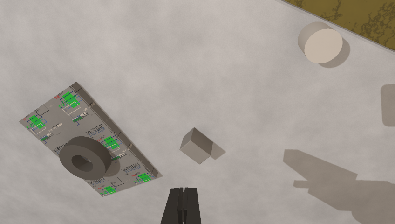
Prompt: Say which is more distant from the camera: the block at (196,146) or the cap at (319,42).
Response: the block

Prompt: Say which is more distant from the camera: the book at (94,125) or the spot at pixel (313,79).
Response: the book at (94,125)

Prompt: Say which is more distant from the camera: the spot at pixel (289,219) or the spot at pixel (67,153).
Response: the spot at pixel (289,219)

